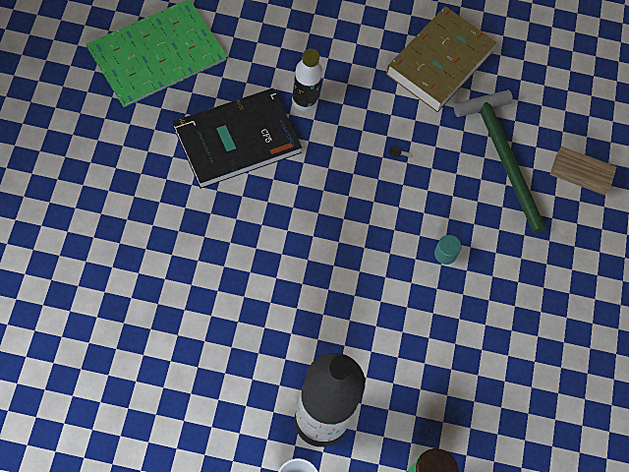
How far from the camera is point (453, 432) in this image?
1773 mm

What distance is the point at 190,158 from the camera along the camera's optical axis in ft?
6.27

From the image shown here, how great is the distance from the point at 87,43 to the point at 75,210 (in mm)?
341

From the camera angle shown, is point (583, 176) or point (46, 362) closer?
point (46, 362)

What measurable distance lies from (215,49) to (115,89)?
20.6cm

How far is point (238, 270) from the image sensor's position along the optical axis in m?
1.86

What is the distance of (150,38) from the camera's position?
201.8 centimetres

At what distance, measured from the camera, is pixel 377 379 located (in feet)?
5.90

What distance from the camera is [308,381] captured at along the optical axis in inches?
60.62

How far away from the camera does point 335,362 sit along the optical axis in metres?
1.48

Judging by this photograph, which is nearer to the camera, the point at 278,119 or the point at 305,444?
the point at 305,444

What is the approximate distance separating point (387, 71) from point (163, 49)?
427 mm

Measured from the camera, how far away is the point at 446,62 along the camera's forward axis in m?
2.03

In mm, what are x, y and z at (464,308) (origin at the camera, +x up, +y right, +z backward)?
(-126, 262, -1864)

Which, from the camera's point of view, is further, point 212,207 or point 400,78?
point 400,78

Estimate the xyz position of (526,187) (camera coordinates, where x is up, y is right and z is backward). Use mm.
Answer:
(89, 387, -1944)

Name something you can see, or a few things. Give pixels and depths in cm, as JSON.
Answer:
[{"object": "book", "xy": [237, 138], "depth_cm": 193.7}]

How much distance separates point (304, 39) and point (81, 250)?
0.60 m
